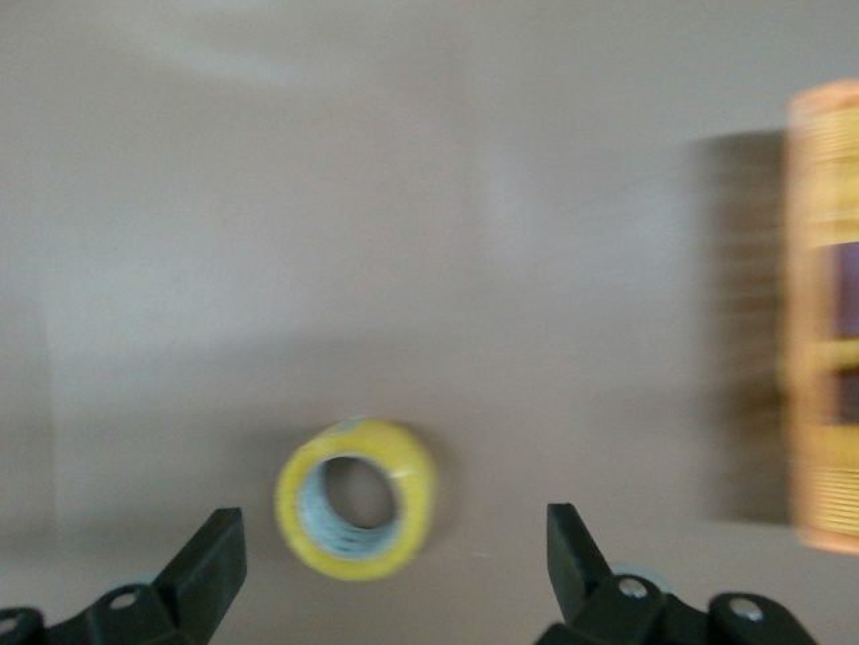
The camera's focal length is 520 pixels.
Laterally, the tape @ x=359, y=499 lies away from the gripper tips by 47 millimeters left.
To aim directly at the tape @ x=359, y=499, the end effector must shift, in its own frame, down.
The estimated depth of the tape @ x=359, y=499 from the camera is 423 millimeters.
